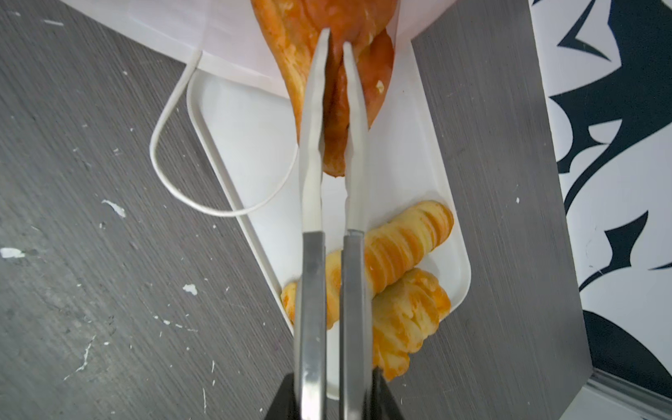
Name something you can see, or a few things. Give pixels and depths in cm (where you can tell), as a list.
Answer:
- white cord handle (155, 146)
- short lumpy loaf (406, 317): 26.3 cm
- white tray (254, 149): 23.6 cm
- long twisted stick (406, 238): 27.1 cm
- glossy orange-brown croissant (289, 18): 13.0 cm

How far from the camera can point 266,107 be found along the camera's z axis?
23.9 cm

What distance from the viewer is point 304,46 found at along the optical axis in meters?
0.131

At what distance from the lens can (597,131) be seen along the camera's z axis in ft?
1.362

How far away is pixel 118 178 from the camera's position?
19.8 centimetres

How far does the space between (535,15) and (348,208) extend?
0.503 meters

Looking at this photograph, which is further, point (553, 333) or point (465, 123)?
point (553, 333)

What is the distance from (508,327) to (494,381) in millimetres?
76

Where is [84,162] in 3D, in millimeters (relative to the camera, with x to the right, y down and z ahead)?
(-170, -30, 190)

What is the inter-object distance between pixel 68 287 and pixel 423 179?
32.0 cm

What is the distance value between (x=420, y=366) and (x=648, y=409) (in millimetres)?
500

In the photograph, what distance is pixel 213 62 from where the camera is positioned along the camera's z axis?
7.87 inches

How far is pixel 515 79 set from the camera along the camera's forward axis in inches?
15.28

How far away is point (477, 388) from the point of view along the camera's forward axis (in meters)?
0.379

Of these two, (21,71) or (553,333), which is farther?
(553,333)

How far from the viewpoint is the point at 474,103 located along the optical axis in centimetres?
35.5

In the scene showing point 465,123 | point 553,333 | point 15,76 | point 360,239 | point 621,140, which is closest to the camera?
point 360,239

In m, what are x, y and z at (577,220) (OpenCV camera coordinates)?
(0.412, 0.018, 0.480)
